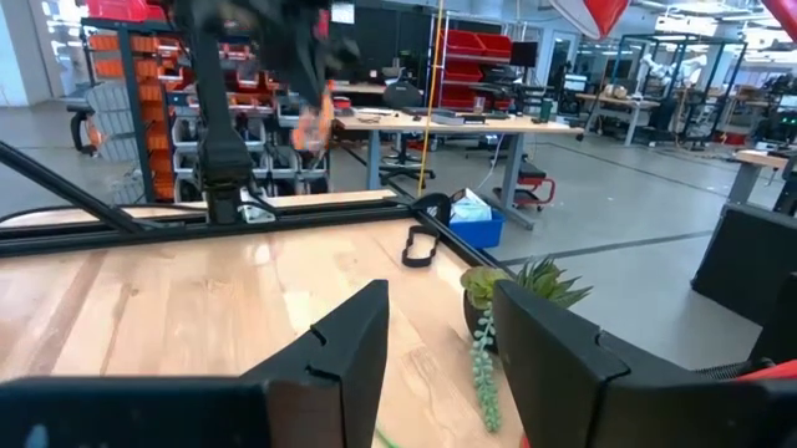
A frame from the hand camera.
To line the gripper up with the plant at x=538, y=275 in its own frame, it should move 5.4 in right and 5.7 in down.
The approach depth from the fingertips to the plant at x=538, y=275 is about 11.4 in.
